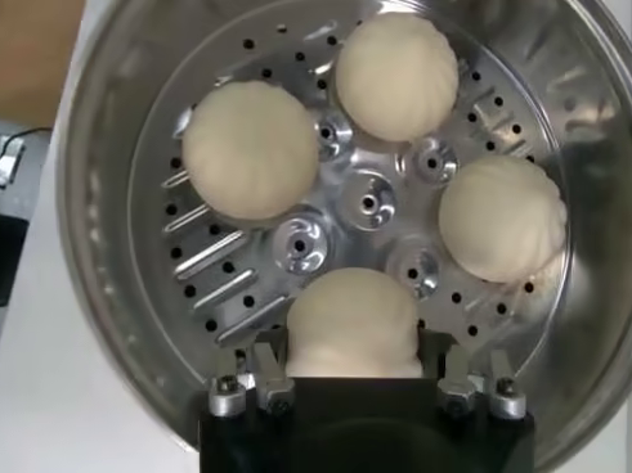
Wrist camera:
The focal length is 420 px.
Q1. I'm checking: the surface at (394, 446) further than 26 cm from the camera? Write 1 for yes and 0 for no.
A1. 0

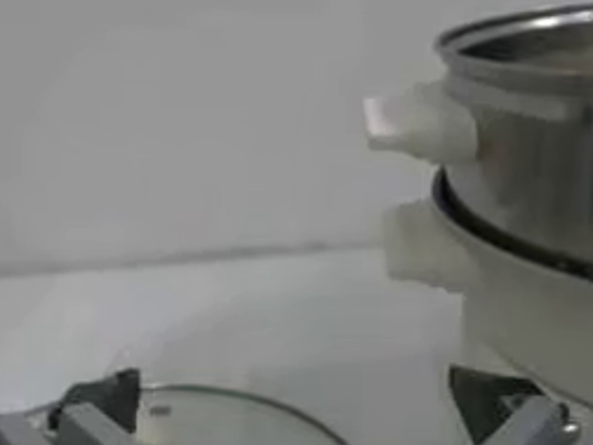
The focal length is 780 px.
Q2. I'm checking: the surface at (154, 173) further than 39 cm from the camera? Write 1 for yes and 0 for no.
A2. 1

